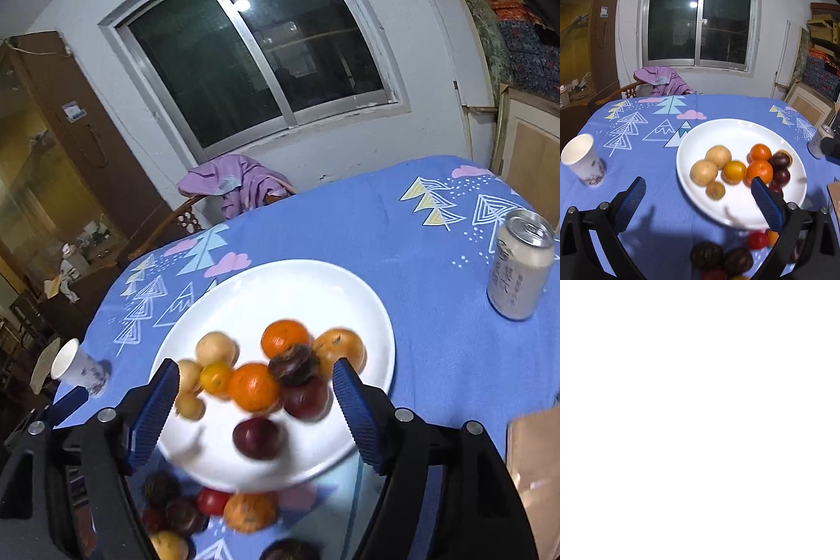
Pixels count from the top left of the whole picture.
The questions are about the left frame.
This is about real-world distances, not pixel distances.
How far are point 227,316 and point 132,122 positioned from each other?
1.328 m

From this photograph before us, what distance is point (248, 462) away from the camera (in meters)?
0.185

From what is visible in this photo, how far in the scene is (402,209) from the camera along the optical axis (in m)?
0.364

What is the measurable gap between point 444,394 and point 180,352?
287 millimetres

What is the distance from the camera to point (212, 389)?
22.4 cm

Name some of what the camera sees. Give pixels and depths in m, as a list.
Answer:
- plate (285, 284): 0.317 m

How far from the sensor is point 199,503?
15.4 centimetres

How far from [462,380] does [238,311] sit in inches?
10.32

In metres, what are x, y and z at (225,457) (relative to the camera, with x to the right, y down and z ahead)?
(-0.045, 0.157, 0.193)

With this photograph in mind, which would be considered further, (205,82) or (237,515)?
(205,82)

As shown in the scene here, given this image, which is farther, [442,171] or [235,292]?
[442,171]

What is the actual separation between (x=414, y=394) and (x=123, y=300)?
0.557m

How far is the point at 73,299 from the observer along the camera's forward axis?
1137 millimetres

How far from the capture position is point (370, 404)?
8.4cm

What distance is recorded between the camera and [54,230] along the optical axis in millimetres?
1307

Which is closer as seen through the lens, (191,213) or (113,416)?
(113,416)

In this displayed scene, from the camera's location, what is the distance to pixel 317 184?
1.267 m

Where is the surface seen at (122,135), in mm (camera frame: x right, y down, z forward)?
(-816, -796, 1087)
